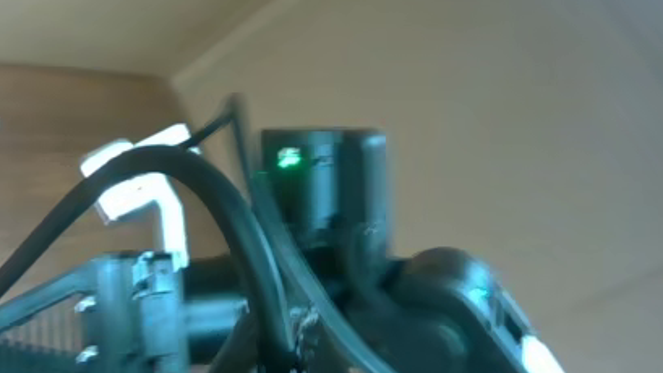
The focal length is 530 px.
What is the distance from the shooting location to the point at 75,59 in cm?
72.2

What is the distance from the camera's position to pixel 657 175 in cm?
71.2

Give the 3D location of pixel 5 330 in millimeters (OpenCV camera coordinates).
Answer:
(-141, 62, 218)

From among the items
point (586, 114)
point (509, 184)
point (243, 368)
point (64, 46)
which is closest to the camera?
point (243, 368)

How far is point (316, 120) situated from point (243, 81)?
6.22 inches

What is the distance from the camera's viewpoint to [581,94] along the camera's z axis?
73.0 cm

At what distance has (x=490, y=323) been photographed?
25.0cm

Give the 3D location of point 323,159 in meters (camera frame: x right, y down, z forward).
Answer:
(-0.005, -0.014, 0.271)

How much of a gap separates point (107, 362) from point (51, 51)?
1.932 feet

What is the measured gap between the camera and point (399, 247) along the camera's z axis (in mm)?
846

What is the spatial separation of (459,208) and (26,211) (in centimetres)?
58.6

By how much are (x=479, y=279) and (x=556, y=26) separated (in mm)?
574

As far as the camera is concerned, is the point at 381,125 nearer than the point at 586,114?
No

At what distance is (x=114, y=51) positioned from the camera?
2.475 ft

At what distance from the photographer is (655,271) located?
731 millimetres

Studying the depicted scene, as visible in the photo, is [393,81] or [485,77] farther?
[393,81]

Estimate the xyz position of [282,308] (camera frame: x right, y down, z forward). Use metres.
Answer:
(-0.008, 0.019, 0.084)

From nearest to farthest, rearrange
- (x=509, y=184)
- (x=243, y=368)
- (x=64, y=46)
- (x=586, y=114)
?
(x=243, y=368) < (x=64, y=46) < (x=586, y=114) < (x=509, y=184)

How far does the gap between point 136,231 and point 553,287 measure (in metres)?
0.586

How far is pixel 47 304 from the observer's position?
8.82 inches

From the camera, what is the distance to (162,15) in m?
0.737

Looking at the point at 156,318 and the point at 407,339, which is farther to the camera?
the point at 407,339

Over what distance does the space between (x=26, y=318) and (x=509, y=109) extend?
0.687m
